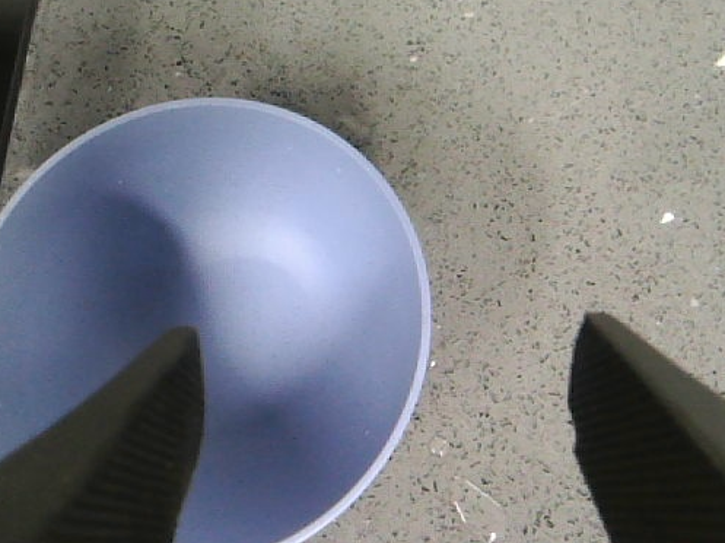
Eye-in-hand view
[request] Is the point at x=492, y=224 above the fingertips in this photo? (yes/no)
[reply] yes
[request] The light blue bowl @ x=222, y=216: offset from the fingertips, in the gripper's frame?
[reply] 6.6 centimeters left, 4.2 centimeters down, 16.2 centimeters forward
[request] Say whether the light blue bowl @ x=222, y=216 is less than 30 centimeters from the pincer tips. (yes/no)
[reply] yes
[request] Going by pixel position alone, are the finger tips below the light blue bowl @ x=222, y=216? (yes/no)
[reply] yes
